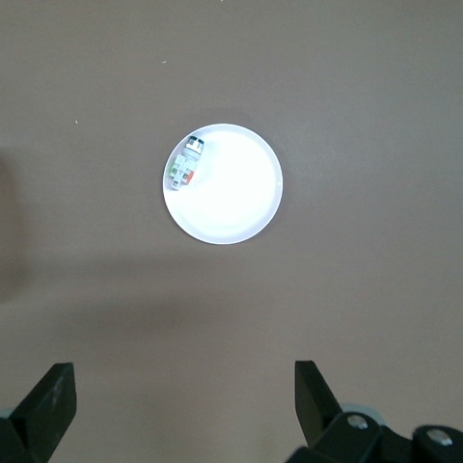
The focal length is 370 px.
I'm trying to aim at the plate at (230, 200) — tell me the sideways and up/down shift. Answer in a sentence. 4.7 centimetres to the right and 6.2 centimetres up should do it.
How far away along the pointing direction is the plate at (230, 200) from the gripper fingertips? Tell me briefly. Roughly 43.8 centimetres ahead of the tips.
